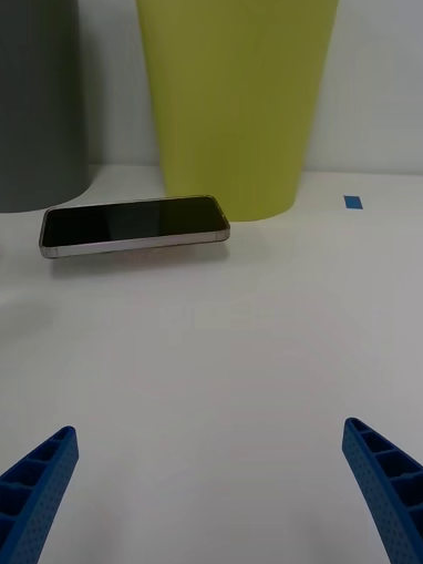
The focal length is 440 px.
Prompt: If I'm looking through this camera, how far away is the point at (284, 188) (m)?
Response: About 0.481 metres from the camera.

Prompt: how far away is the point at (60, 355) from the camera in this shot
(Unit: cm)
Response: I'd say 30.1 centimetres.

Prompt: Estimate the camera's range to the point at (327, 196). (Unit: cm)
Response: It's roughly 53.8 centimetres from the lens.

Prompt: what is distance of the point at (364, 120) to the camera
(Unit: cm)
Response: That's 57.6 centimetres.

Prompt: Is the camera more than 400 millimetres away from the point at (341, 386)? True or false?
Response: false

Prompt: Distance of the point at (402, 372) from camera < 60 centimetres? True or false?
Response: true

